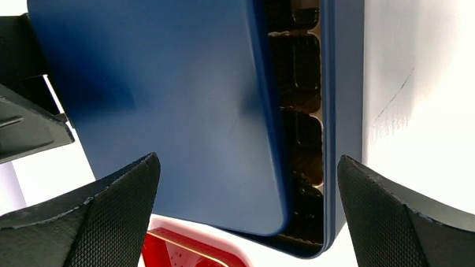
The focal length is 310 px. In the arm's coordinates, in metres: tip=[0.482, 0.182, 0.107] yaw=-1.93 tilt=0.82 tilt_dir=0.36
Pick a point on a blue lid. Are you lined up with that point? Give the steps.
Blue lid: pixel (151, 31)
Going straight down, the gripper lands at: (271, 149)
Error right in the picture ≈ -0.072 m
Error up in the picture ≈ 0.061 m
Picture right, in the arm's axes = (cos(yaw), sin(yaw)) = (cos(-1.93), sin(-1.93)) = (-0.352, -0.936)
Picture up, in the arm's axes = (-sin(yaw), cos(yaw)) = (0.936, -0.352)
Move = error right × picture right + error up × picture up = -0.072 × (-0.352, -0.936) + 0.061 × (0.936, -0.352) = (0.082, 0.046) m
Goal = tip + move = (0.482, 0.182) + (0.082, 0.046) = (0.564, 0.228) m
Length of the move = √(0.082² + 0.046²) = 0.094 m
Lined up (within 0.02 m)? 0.094 ≥ 0.02, so no
